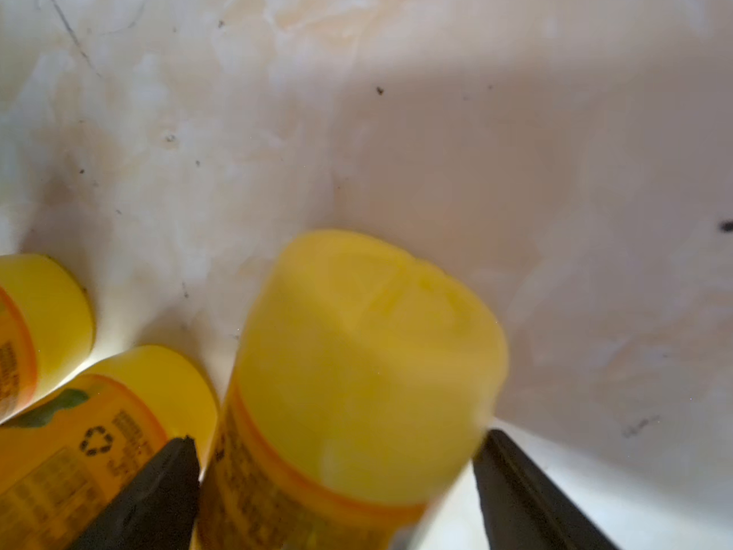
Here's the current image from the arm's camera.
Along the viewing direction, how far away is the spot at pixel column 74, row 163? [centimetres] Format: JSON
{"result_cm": 13.2}
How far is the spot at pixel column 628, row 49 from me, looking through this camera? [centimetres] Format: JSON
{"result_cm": 8.2}
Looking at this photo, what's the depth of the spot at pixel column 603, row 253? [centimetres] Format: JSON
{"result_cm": 9.6}
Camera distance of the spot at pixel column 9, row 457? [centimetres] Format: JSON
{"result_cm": 9.0}
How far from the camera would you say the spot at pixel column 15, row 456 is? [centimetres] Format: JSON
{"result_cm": 9.1}
